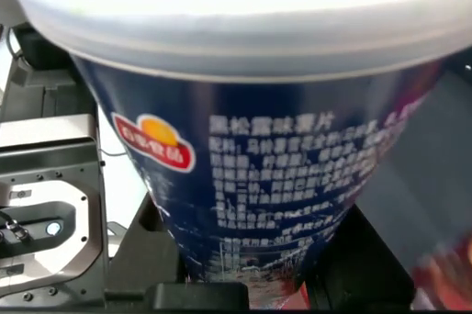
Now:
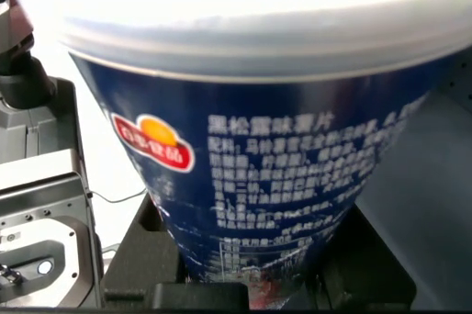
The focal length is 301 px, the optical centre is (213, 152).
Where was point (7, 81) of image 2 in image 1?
[29, 37]
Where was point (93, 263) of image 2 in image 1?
[99, 226]
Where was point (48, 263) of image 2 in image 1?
[56, 225]
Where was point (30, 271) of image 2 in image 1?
[38, 230]
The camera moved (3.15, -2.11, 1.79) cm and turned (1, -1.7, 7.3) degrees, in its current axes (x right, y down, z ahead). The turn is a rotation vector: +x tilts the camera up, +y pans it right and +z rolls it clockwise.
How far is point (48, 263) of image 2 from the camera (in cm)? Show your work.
Same point in image 1: (56, 225)
Lens distortion: small
With the camera's turn undone = (56, 225) rotated by (-1, 1.7, -7.3) degrees = (77, 248)
Parallax in x = 77 − 48 = 29 px
Pixels from centre = 77 − 213 = -136 px
Depth = (focal length × move right − pixels from centre × move ahead) ÷ parallax = (301 × 3.15 − (-136) × 1.79) ÷ 29 = (948.15 − (-243.44)) ÷ 29 = 1191.59 ÷ 29 = 41.1 cm
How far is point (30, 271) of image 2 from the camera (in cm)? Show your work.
Same point in image 1: (38, 230)
Lens distortion: small
With the camera's turn undone = (38, 230) rotated by (-1, 1.7, -7.3) degrees = (60, 255)
Parallax in x = 60 − 30 = 30 px
Pixels from centre = 60 − 213 = -153 px
Depth = (focal length × move right − pixels from centre × move ahead) ÷ parallax = (301 × 3.15 − (-153) × 1.79) ÷ 30 = (948.15 − (-273.87)) ÷ 30 = 1222.02 ÷ 30 = 40.7 cm
